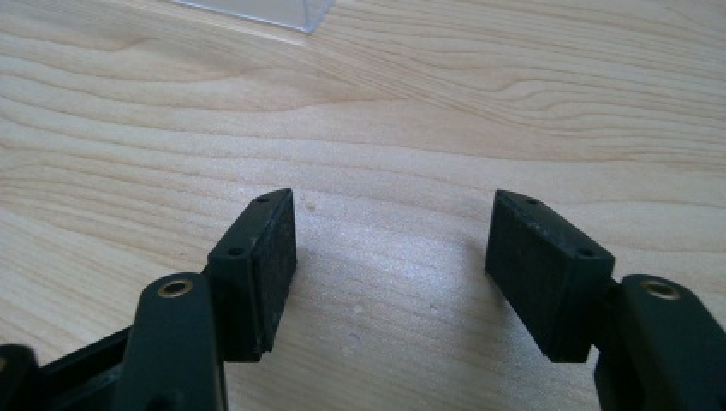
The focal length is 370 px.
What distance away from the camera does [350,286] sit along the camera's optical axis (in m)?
0.11

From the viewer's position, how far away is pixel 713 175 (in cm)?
13.1

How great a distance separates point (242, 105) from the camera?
14.0 centimetres

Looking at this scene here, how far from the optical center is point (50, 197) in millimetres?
122

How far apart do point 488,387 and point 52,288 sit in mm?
128

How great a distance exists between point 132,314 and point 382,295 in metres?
0.07

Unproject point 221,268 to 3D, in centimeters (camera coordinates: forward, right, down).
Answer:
(6.7, -2.5, 1.1)

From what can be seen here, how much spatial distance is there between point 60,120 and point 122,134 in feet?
0.08

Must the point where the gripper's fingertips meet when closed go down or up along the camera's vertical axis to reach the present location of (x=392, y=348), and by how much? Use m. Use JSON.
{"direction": "down", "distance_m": 0.033}

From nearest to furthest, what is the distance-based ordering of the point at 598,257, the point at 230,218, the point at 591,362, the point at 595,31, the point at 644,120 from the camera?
1. the point at 598,257
2. the point at 591,362
3. the point at 230,218
4. the point at 644,120
5. the point at 595,31

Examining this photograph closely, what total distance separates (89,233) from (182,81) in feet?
0.22

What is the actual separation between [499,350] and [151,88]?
153mm

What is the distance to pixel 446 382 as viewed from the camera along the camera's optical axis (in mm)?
100

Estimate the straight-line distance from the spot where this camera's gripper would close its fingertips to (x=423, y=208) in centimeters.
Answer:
1.7

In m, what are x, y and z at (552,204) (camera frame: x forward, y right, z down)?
(0.125, 0.064, 0.000)

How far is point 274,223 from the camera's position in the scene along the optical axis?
0.265 ft

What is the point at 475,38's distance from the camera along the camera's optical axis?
159mm

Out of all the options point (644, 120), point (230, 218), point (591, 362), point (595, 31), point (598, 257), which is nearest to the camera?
point (598, 257)

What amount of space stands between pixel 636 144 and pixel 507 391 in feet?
0.34

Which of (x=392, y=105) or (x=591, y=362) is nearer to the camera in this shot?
(x=591, y=362)

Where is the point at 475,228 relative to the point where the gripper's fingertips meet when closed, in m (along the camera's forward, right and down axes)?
(0.008, 0.028, 0.001)

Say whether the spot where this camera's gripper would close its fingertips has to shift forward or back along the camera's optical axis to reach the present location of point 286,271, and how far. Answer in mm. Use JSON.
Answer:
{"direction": "back", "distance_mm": 22}

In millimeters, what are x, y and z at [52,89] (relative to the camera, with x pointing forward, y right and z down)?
(143, -120, -45)

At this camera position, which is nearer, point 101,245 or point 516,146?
point 101,245

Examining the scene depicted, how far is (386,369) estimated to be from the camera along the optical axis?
0.331 ft

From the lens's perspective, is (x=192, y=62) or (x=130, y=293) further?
(x=192, y=62)

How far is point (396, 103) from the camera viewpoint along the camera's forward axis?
142 millimetres
